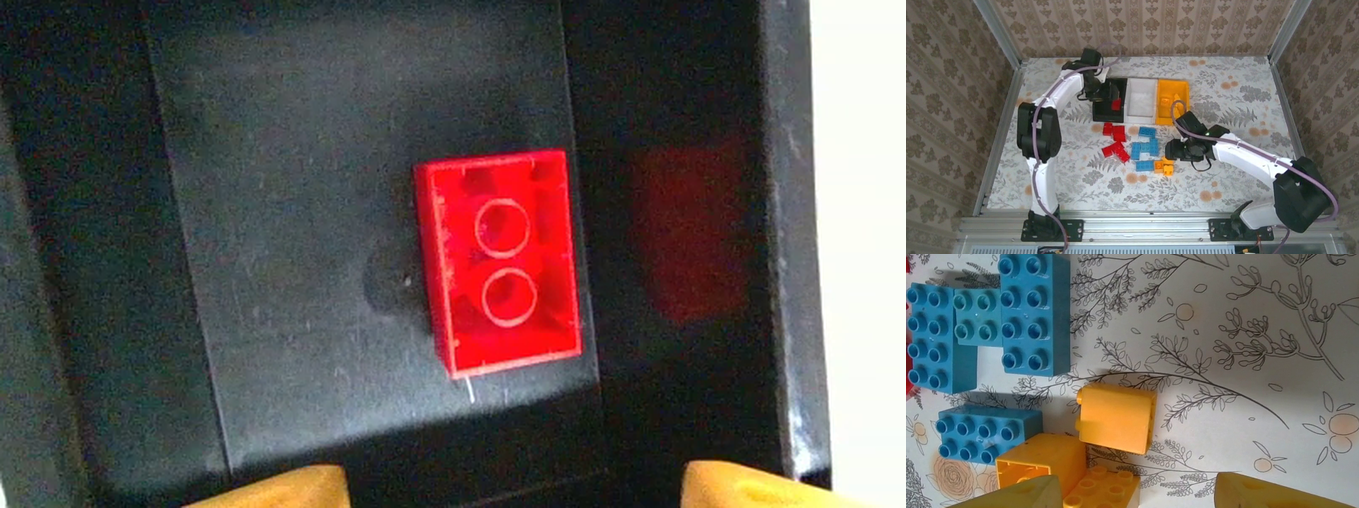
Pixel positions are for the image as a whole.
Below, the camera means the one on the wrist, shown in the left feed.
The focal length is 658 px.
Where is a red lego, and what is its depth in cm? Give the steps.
Position in the image: (495, 261)
Edge pixels: (425, 271), (573, 256)
Size in the image = sqrt((573 - 425)**2 + (271 - 256)**2) = 149 px
True size ~ 3.4 cm
Distance from the camera = focal length * true size / size in the image = 658 * 3.4 / 149 = 15.0 cm
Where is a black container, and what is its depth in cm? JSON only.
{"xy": [61, 269], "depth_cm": 9.4}
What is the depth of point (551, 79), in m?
0.166
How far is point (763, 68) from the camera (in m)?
0.101
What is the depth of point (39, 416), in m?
0.089
